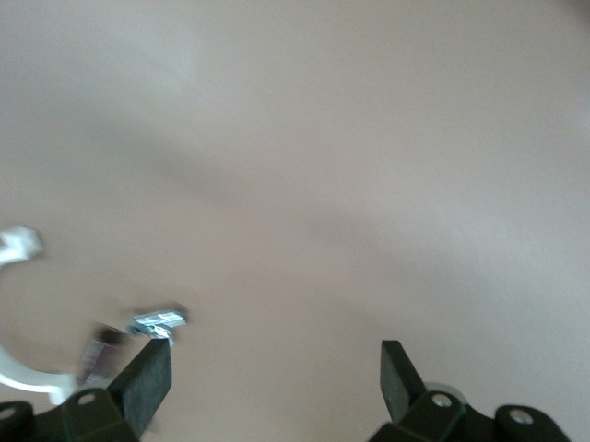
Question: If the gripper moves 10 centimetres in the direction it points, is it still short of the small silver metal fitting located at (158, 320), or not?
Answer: yes

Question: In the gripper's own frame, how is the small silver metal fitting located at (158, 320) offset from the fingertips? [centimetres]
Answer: 14.0 centimetres to the left, 5.9 centimetres down, 21.1 centimetres forward

